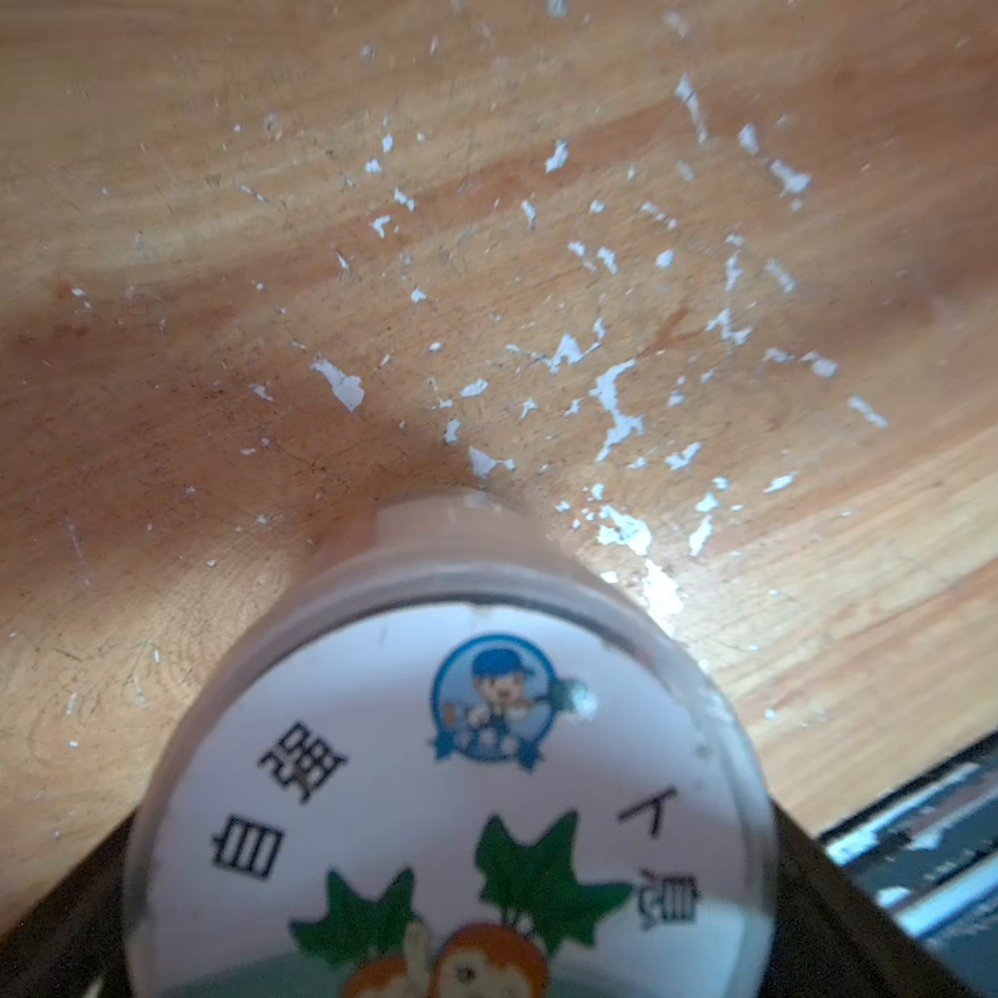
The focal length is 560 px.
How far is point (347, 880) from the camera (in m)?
0.07
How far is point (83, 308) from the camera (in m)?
0.17
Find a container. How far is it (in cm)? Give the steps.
Position in the image: (453, 833)
Endpoints: (169, 744), (749, 744)
Size in the image = 749 - 169 = 580 px
True size ~ 7.7 cm
Distance from the camera = focal length * true size / size in the image = 560 * 7.7 / 580 = 7.4 cm
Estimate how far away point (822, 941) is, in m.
0.07
